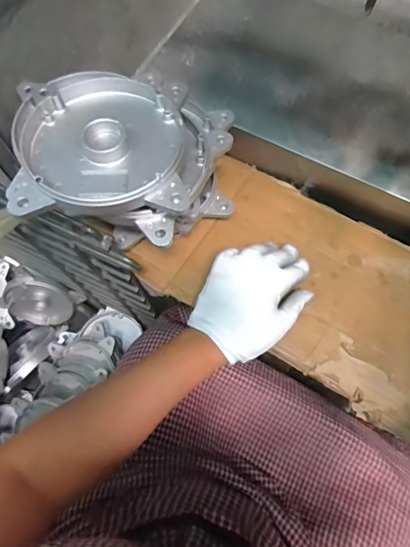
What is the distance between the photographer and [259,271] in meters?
0.417

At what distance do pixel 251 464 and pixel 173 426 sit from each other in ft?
0.417

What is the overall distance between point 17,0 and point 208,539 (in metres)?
0.557

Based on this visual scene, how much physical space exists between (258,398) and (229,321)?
0.268m

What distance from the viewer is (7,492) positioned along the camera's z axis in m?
0.320

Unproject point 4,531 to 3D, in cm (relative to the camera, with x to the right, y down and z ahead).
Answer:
(-15.3, 19.6, 31.5)

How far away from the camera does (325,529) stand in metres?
0.508

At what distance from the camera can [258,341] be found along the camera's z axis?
0.416 metres

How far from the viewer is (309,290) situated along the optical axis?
1.478 feet

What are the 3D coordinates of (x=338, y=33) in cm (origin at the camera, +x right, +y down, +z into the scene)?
(18.6, -33.3, 52.6)

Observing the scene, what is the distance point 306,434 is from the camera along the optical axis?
59.3 cm

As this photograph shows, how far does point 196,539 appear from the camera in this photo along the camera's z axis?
0.402m

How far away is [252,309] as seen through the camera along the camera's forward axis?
1.330ft

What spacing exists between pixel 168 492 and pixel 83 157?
37.7cm

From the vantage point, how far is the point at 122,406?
1.233 ft

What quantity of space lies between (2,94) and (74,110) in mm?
103

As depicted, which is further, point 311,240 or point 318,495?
point 318,495

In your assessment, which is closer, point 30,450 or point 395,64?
point 30,450

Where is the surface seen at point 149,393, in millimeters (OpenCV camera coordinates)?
(-53, 115, 386)

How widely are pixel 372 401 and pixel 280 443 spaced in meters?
0.225

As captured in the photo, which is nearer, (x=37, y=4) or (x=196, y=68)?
(x=37, y=4)

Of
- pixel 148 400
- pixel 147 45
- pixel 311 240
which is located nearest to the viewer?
pixel 148 400

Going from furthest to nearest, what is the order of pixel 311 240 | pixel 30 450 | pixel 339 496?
1. pixel 339 496
2. pixel 311 240
3. pixel 30 450
